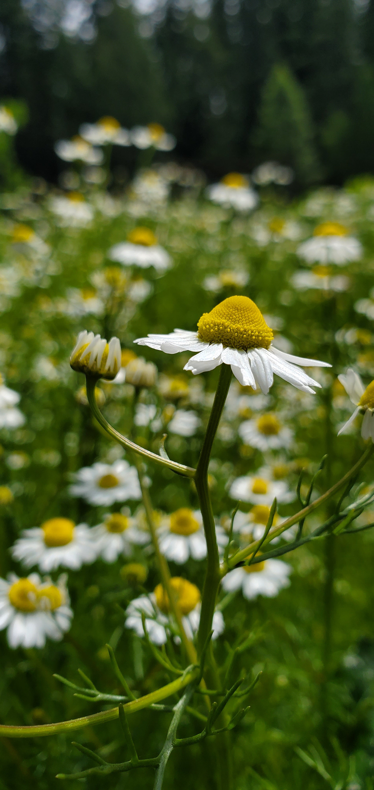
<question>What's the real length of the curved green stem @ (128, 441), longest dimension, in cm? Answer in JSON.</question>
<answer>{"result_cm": 1.7}</answer>
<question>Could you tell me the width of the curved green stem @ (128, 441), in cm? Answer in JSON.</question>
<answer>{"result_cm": 0.1}</answer>
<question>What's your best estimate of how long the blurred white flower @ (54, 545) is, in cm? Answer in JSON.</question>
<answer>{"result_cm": 1.8}</answer>
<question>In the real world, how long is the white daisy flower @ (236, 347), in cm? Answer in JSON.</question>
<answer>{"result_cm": 2.4}</answer>
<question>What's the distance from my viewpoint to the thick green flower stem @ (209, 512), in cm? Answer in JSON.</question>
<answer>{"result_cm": 8.2}</answer>
